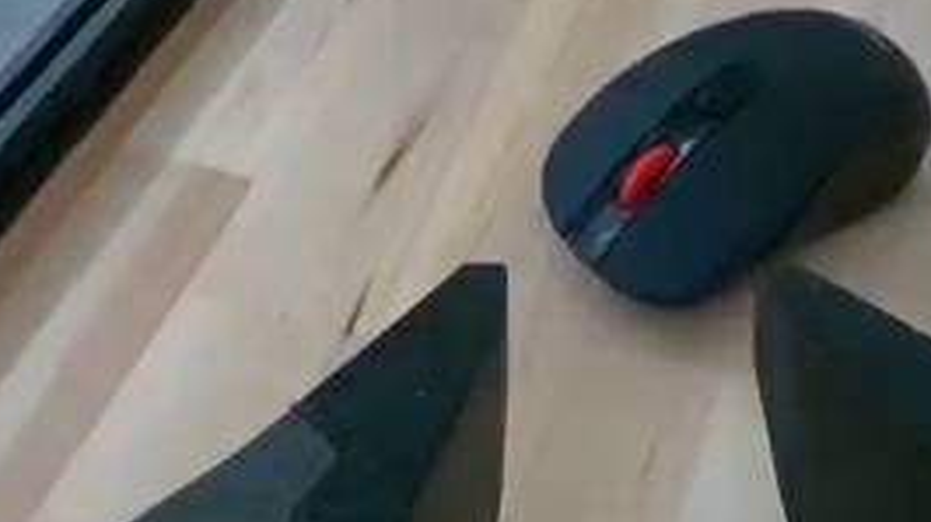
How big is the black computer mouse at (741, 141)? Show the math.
Actual size ≈ 9.5 cm
Edges: (562, 239), (904, 54)
Size in the image = √((904 − 562)² + (239 − 54)²) = 389 px
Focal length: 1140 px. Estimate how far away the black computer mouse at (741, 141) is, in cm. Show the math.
Distance from the camera = focal length × actual size / size in the image = 1140 × 9.5 / 389 = 27.8 cm
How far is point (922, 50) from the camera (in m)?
0.323
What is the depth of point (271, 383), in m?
0.263
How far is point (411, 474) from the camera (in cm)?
6.4
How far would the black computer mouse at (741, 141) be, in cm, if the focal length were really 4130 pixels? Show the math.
Distance from the camera = focal length × actual size / size in the image = 4130 × 9.5 / 389 = 100.9 cm
